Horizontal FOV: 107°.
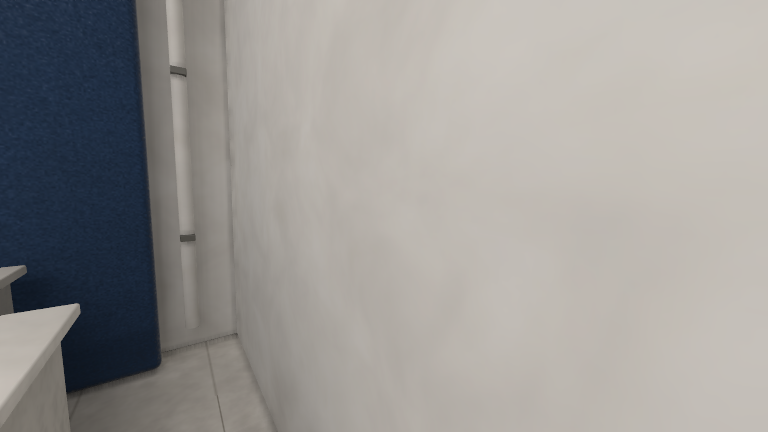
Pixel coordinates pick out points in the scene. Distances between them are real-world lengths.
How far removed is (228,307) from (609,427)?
2364 mm

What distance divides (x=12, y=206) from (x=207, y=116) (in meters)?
1.03

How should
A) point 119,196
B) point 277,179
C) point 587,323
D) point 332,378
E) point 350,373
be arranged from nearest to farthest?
point 587,323 → point 350,373 → point 332,378 → point 277,179 → point 119,196

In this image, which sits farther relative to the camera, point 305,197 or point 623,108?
point 305,197

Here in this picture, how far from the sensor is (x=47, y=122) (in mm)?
1386

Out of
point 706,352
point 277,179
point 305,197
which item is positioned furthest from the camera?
point 277,179

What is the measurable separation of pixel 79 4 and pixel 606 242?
2.31 metres

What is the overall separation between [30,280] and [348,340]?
5.861 ft

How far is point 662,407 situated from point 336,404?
75.0cm

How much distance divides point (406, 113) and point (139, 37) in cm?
210.9

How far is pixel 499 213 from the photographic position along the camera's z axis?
0.36 metres

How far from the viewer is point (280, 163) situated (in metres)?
1.10

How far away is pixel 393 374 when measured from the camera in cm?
56.9

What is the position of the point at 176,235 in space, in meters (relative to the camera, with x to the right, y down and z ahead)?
(-1.382, 0.130, 1.906)

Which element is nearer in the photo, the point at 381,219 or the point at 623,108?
the point at 623,108

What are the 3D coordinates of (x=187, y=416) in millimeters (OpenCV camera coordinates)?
(-972, 992, 1416)

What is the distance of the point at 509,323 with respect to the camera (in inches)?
14.23

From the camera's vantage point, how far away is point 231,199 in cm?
207.6

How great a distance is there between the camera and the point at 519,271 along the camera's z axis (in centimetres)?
34.8

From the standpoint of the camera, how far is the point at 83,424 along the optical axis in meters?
1.36

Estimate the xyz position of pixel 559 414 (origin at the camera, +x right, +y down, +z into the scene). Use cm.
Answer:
(19.5, 22.1, 31.8)

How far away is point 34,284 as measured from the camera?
141.5cm

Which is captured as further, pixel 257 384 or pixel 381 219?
pixel 257 384
